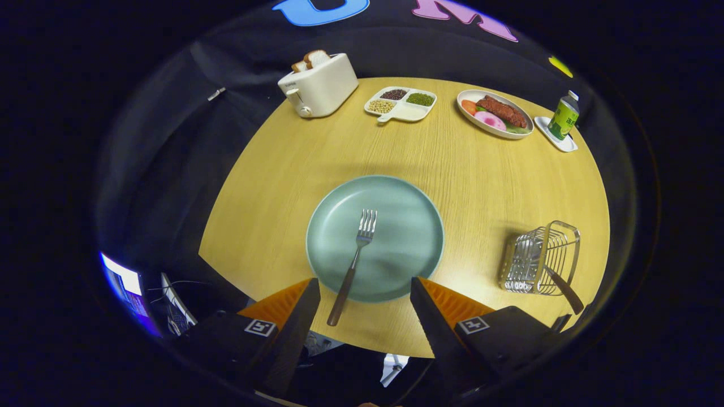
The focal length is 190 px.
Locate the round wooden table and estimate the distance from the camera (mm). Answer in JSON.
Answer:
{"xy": [293, 170], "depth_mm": 368}

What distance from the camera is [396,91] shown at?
0.407 metres

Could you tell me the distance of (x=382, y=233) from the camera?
0.883 ft

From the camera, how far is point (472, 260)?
0.758 ft

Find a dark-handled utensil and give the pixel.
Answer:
(563, 288)

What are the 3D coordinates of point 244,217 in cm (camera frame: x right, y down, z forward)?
(-27.1, 1.6, 34.9)

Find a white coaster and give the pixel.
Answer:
[564, 144]

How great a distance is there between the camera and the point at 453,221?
259mm

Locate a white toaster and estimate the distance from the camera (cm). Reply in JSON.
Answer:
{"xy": [319, 86], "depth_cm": 33.3}

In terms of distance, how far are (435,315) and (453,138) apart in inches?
14.10

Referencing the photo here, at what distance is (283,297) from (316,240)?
0.175m

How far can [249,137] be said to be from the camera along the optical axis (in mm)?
790

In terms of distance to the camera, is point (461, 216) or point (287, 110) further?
point (287, 110)

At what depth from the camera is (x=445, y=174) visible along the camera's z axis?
291 millimetres

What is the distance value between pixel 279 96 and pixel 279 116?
0.344 metres

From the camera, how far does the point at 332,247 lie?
274 mm

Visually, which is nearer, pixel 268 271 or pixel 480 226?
pixel 480 226

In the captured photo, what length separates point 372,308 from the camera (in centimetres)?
23.5

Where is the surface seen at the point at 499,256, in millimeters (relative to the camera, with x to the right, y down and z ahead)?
(203, 79, 221)

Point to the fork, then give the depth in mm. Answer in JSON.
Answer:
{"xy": [355, 260], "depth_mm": 256}

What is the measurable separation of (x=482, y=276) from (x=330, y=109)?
52.7 cm

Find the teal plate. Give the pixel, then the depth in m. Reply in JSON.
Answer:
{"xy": [407, 249], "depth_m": 0.253}

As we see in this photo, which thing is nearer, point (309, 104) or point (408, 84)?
point (309, 104)
